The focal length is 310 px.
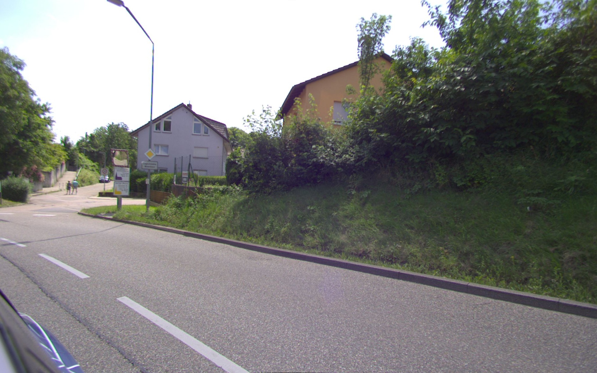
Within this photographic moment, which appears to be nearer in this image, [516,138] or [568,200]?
[568,200]

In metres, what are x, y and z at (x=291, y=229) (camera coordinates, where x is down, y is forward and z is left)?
(1.16, 8.39, 0.06)

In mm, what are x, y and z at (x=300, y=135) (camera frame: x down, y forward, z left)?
(-1582, 10111, -217)

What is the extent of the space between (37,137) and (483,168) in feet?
132

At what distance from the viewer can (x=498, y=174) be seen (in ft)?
21.5

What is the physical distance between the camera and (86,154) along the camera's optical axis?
7737 cm

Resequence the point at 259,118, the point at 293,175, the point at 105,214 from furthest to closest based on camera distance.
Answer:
1. the point at 105,214
2. the point at 259,118
3. the point at 293,175

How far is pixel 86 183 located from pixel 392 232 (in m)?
61.4

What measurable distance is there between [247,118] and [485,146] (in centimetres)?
763

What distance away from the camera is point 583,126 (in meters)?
6.42

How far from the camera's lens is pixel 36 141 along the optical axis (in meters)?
31.9

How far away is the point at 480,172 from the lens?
268 inches

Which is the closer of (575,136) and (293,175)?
(575,136)

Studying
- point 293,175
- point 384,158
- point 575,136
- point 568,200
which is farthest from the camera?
point 293,175

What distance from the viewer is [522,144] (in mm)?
7055

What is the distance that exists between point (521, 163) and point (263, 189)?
24.7 ft

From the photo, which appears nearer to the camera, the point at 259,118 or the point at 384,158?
the point at 384,158

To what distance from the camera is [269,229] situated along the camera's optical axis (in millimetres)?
8904

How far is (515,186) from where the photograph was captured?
625 cm

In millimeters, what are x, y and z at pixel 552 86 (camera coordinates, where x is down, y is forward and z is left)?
(-1959, 6347, -5298)

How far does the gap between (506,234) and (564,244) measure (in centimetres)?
79

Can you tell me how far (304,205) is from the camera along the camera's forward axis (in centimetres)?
903

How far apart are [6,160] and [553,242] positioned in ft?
161
